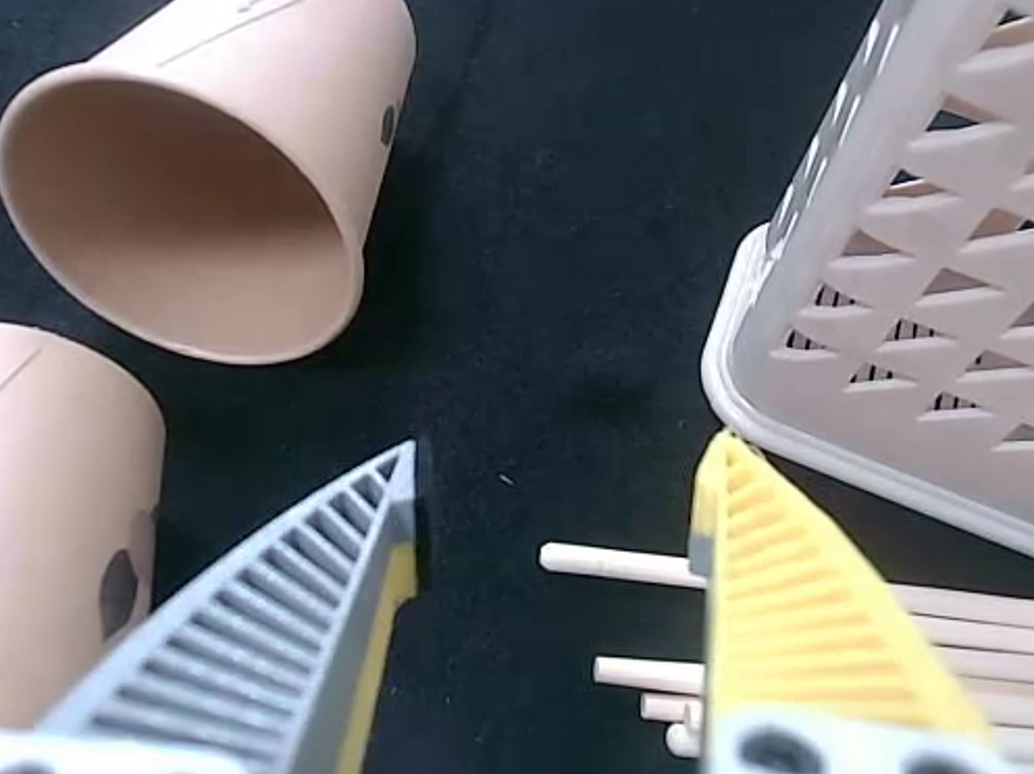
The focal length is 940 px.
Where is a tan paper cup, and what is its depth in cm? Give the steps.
Pixel: (192, 173)
Edge pixels: (64, 284), (410, 68)
Size in the image = √((410 − 64)² + (284 − 68)²) = 408 px
Real size ≈ 9.2 cm
Depth = focal length × real size / size in the image = 940 × 9.2 / 408 = 21.2 cm
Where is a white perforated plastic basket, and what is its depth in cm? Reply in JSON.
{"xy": [941, 327], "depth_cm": 17.7}
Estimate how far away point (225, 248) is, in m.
0.224
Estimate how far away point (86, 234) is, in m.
0.202
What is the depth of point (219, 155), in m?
0.233
